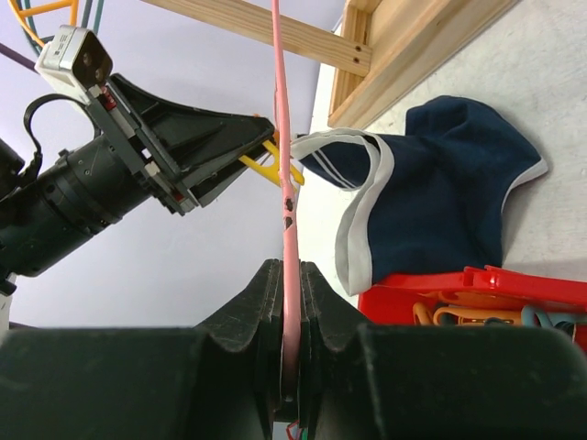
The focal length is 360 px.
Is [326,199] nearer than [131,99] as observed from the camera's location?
No

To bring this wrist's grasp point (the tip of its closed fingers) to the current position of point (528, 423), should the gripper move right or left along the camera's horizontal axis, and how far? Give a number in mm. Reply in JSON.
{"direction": "right", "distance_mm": 22}

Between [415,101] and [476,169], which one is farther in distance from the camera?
[415,101]

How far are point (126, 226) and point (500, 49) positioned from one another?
70.4 cm

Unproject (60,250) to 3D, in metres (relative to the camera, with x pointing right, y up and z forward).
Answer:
(-0.165, -0.023, 0.255)

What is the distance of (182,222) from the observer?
78.1 centimetres

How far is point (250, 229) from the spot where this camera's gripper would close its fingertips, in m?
0.677

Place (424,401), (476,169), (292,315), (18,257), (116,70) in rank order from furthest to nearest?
(116,70) > (476,169) > (18,257) > (292,315) > (424,401)

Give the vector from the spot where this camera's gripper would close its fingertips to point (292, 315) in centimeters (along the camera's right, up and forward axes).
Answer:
(0.3, -0.5, -6.0)

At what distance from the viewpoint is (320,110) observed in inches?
32.24

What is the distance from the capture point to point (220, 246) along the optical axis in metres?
0.798

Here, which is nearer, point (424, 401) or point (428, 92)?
point (424, 401)

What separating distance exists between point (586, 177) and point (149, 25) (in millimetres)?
880

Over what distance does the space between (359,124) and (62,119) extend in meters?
0.602

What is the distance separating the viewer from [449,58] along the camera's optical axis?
1.238 feet

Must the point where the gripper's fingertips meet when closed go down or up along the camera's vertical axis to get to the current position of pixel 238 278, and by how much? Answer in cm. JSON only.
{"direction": "down", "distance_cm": 11.3}

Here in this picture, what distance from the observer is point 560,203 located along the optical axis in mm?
229

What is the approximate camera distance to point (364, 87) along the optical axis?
0.459m

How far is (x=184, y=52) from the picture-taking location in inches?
32.52

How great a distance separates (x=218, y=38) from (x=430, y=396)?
95.4 centimetres

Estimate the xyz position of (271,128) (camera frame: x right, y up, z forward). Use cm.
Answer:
(-1.5, 6.8, 27.1)

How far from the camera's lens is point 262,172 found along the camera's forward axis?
0.919 feet

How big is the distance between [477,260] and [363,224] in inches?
3.52

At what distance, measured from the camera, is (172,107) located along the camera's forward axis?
26.5 cm

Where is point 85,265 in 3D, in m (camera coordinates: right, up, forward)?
(-0.414, -0.094, 0.720)

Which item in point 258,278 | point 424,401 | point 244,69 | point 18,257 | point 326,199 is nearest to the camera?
point 424,401

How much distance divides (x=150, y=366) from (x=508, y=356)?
0.103 feet
